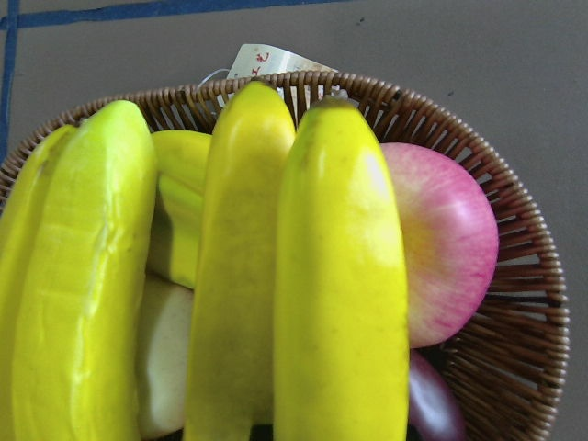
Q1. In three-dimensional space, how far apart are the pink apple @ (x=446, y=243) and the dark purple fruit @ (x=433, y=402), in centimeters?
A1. 7.1 centimeters.

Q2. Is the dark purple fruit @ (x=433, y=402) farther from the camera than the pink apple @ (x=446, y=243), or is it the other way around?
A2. The dark purple fruit.

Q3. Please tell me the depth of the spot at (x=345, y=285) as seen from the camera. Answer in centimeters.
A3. 11.7 centimeters.

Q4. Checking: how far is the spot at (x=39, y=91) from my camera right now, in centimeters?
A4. 28.7 centimeters.

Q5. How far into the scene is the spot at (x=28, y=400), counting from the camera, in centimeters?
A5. 14.3 centimeters.

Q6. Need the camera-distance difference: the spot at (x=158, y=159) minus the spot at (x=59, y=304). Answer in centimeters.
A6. 4.6 centimeters.

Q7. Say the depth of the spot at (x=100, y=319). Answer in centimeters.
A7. 14.7 centimeters.

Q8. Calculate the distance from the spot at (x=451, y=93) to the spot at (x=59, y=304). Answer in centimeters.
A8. 20.7 centimeters.

